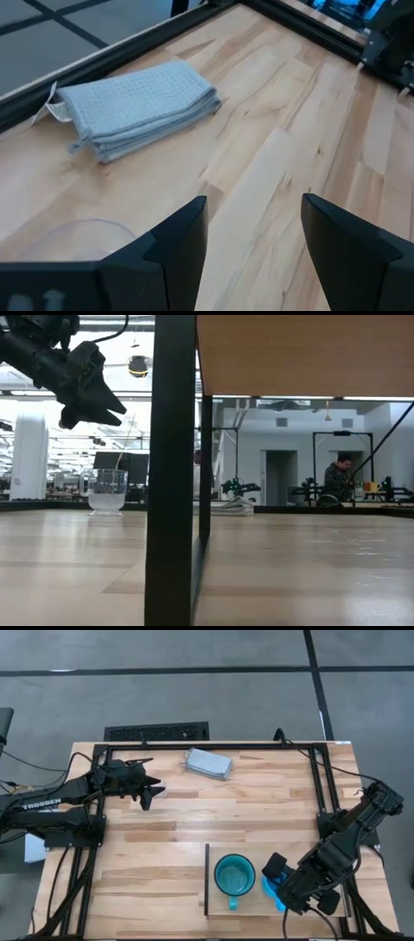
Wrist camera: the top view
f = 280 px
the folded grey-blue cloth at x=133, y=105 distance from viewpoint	33.2 centimeters
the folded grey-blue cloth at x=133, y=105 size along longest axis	17.0 centimeters
